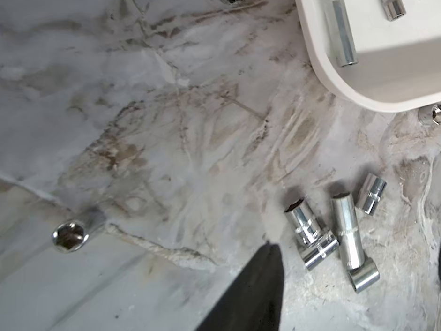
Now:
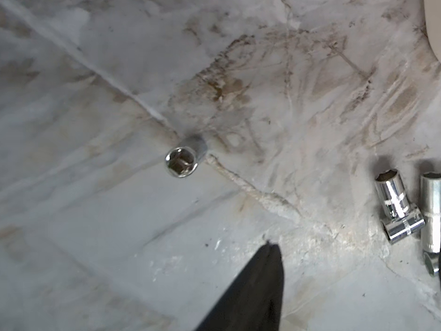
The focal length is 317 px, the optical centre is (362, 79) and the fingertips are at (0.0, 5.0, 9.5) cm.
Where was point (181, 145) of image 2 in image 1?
[71, 220]
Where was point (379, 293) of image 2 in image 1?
[309, 323]
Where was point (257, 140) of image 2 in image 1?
[159, 199]
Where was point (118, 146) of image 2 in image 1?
[6, 236]
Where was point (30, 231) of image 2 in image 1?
out of view
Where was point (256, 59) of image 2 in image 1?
[147, 122]
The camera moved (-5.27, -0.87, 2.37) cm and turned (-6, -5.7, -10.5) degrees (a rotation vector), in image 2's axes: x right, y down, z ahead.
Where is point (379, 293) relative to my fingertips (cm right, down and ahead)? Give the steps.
Same point in image 1: (309, 323)
Lens distortion: small
With the camera's turn undone = (309, 323) rotated by (6, 5.7, 10.5) degrees = (306, 261)
Disparity in x = 306 − 379 = -73 px
Pixels from centre = 306 − 362 = -56 px
Depth = (focal length × move right − pixels from centre × move ahead) ÷ disparity = (317 × (-5.27) − (-56) × 2.37) ÷ (-73) = (-1670.59 − (-132.72)) ÷ (-73) = -1537.87 ÷ (-73) = 21.1 cm
Right of the camera ≈ 1.1 cm
Down from the camera ≈ 13.3 cm
Offset = (right, down, depth) − fingertips = (1.1, 13.3, 21.1) − (0.0, 5.0, 9.5) = (1.1, 8.3, 11.6) cm
Would the fingertips close on that exact spot? no
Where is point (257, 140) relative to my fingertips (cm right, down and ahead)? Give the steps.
Same point in image 1: (159, 199)
Lens distortion: small
With the camera's turn undone = (159, 199) rotated by (6, 5.7, 10.5) degrees = (192, 124)
Disparity in x = 192 − 257 = -65 px
Pixels from centre = 192 − 362 = -170 px
Depth = (focal length × move right − pixels from centre × move ahead) ÷ disparity = (317 × (-5.27) − (-170) × 2.37) ÷ (-65) = (-1670.59 − (-402.9)) ÷ (-65) = -1267.69 ÷ (-65) = 19.5 cm
Right of the camera ≈ -6.4 cm
Down from the camera ≈ 3.5 cm
Offset = (right, down, depth) − fingertips = (-6.4, 3.5, 19.5) − (0.0, 5.0, 9.5) = (-6.4, -1.5, 10.0) cm
Would the fingertips close on that exact spot? no
